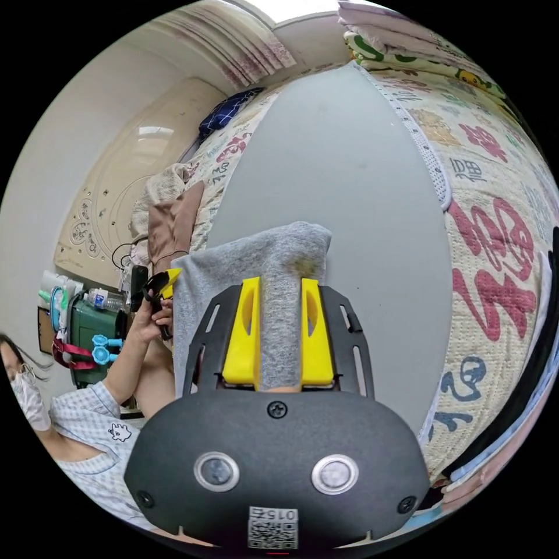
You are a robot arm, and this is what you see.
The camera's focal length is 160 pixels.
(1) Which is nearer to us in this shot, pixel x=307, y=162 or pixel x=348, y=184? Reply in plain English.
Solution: It's pixel x=348, y=184.
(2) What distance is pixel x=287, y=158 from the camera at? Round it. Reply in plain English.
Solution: I'd estimate 39 cm.
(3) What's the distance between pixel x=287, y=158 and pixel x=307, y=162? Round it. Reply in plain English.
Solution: Close to 8 cm.
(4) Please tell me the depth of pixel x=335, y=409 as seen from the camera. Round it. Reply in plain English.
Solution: Approximately 4 cm.
